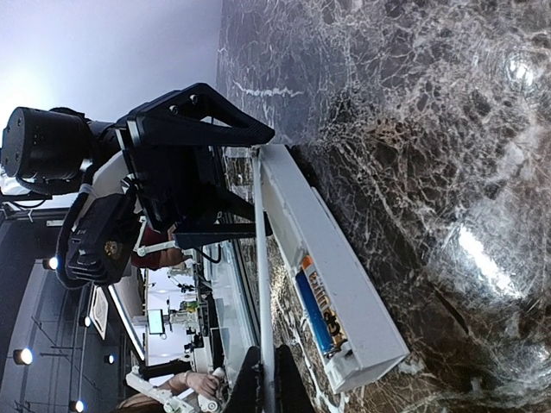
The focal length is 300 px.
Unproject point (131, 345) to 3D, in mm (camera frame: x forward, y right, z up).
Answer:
(5082, -2914, -2837)

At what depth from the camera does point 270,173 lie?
0.550ft

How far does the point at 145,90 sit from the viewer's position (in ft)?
2.139

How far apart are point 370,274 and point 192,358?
1.098m

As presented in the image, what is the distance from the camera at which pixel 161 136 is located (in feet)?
0.534

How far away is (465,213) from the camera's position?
0.228 feet

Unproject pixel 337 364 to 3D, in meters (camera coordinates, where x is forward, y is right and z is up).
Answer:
(0.093, 0.022, -0.056)

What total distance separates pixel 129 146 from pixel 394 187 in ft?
0.525

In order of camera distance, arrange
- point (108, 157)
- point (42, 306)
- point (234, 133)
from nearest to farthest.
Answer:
1. point (234, 133)
2. point (108, 157)
3. point (42, 306)

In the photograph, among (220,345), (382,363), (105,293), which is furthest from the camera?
(105,293)

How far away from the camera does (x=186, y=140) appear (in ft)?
0.544

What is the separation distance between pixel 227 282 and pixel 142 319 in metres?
3.547

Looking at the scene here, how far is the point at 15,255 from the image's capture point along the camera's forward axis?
8.735 ft

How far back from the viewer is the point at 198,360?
3.200 feet

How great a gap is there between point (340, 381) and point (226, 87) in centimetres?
48.6

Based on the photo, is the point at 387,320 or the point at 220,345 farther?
the point at 220,345

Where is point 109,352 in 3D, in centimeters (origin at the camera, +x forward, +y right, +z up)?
(455.6, -315.6, -279.0)

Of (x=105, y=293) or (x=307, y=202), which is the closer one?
(x=307, y=202)

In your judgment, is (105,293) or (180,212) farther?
(105,293)

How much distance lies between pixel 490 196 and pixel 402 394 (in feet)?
0.264

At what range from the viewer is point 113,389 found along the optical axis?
13.532 feet

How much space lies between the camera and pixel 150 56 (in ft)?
1.982

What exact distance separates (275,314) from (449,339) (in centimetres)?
19.3
